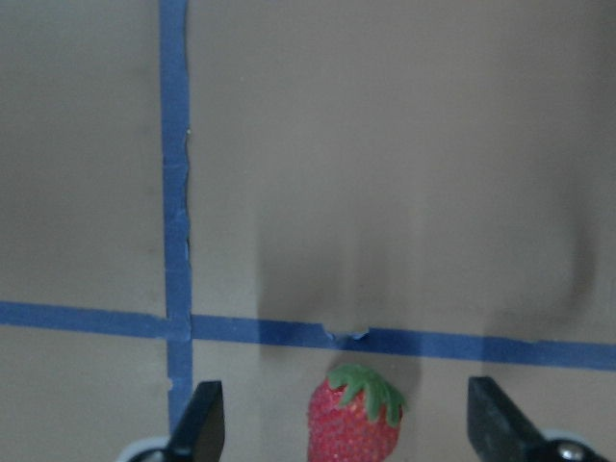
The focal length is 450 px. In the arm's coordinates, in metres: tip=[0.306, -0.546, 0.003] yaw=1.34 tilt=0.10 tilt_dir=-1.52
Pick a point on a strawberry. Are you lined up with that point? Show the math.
Strawberry: at (356, 408)
Where the gripper would land: (343, 393)
Gap right in the image ~ 0.005 m
Gap up in the image ~ 0.005 m (measured parallel to the ground, though from here the point appears below the landing spot)
Image right, in the arm's axes = (cos(yaw), sin(yaw)) = (cos(1.34), sin(1.34)) = (0.229, 0.973)
Image up, in the arm's axes = (-sin(yaw), cos(yaw)) = (-0.973, 0.229)
Move = gap right * image right + gap up * image up = 0.005 * (0.229, 0.973) + 0.005 * (-0.973, 0.229) = (-0.004, 0.006) m
New position = tip + move = (0.306, -0.546) + (-0.004, 0.006) = (0.302, -0.540) m
Length of the move = sqrt((-0.004)**2 + 0.006**2) = 0.007 m
Lined up (within 0.02 m)? 0.007 < 0.02, so yes
